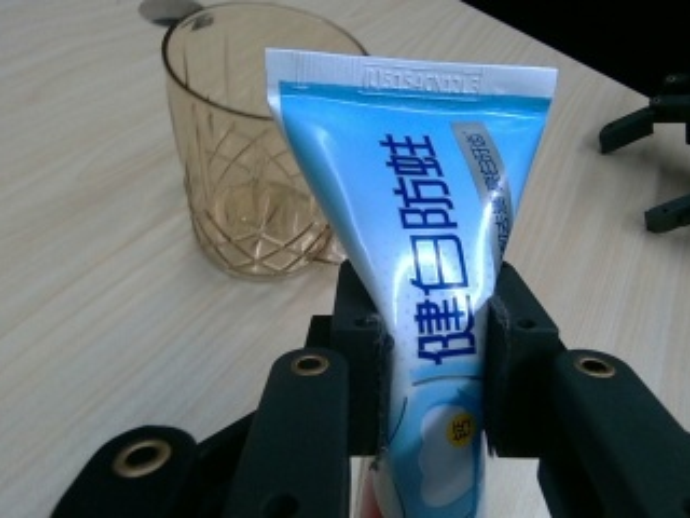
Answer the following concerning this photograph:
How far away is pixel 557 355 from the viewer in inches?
2.88

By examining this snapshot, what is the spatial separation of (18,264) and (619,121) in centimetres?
39.7

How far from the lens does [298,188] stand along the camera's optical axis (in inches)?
7.48

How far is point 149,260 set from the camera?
0.763 ft

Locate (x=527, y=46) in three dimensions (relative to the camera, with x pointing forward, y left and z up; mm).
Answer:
(453, -183, 213)

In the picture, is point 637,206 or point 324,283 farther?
point 637,206

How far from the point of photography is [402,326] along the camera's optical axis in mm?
82

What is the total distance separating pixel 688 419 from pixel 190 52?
0.969 feet

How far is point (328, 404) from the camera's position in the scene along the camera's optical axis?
6.3 centimetres

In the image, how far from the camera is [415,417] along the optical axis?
0.272 feet

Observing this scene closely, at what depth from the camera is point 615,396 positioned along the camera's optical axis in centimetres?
6.1

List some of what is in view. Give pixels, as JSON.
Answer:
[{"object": "amber cut-glass tumbler", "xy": [251, 162]}]

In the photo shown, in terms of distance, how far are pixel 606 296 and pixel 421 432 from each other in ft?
0.792

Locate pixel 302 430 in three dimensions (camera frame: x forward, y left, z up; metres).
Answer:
(0.058, 0.005, -0.021)

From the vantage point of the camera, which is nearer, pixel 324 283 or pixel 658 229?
pixel 324 283

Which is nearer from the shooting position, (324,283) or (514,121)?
(514,121)

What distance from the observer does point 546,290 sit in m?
0.268
